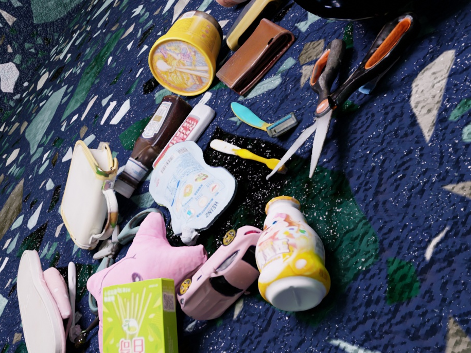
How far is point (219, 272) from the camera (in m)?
0.473
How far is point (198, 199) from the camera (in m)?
0.644
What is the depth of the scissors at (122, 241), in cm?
71.7
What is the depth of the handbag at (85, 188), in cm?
79.1
